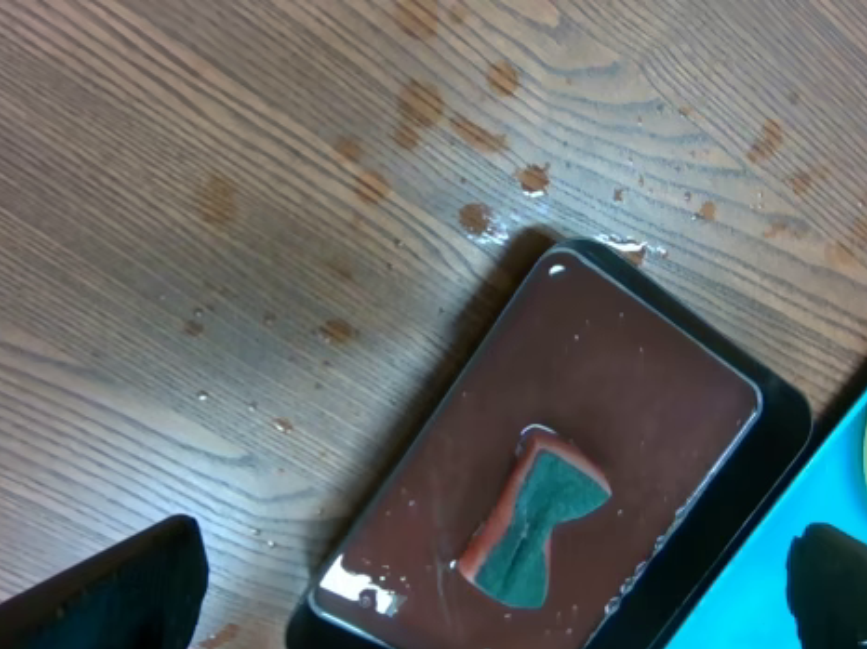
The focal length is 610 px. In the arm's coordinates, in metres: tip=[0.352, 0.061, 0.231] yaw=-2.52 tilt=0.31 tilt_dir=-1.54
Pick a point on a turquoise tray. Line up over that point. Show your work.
Turquoise tray: at (739, 635)
Spot straight below the gripper: (419, 312)
Error right in the picture ≈ 0.208 m
Error up in the picture ≈ -0.223 m
Picture right, in the arm's axes = (cos(yaw), sin(yaw)) = (cos(-2.52), sin(-2.52)) = (-0.813, -0.582)
Picture up, in the arm's axes = (-sin(yaw), cos(yaw)) = (0.582, -0.813)
Move = error right × picture right + error up × picture up = 0.208 × (-0.813, -0.582) + (-0.223) × (0.582, -0.813) = (-0.299, 0.060) m
Target = tip + move = (0.352, 0.061) + (-0.299, 0.060) = (0.053, 0.121) m
Distance to move = √((-0.299)² + 0.060²) = 0.305 m
Lined up before the move (within 0.02 m)? 0.305 ≥ 0.02, so no
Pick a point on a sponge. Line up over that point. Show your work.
Sponge: at (557, 490)
Spot straight below the gripper: (419, 312)
Error right in the picture ≈ 0.070 m
Error up in the picture ≈ -0.094 m
Picture right, in the arm's axes = (cos(yaw), sin(yaw)) = (cos(-2.52), sin(-2.52)) = (-0.813, -0.582)
Picture up, in the arm's axes = (-sin(yaw), cos(yaw)) = (0.582, -0.813)
Move = error right × picture right + error up × picture up = 0.070 × (-0.813, -0.582) + (-0.094) × (0.582, -0.813) = (-0.112, 0.036) m
Target = tip + move = (0.352, 0.061) + (-0.112, 0.036) = (0.240, 0.097) m
Distance to move = √((-0.112)² + 0.036²) = 0.118 m
Lined up before the move (within 0.02 m)? 0.118 ≥ 0.02, so no
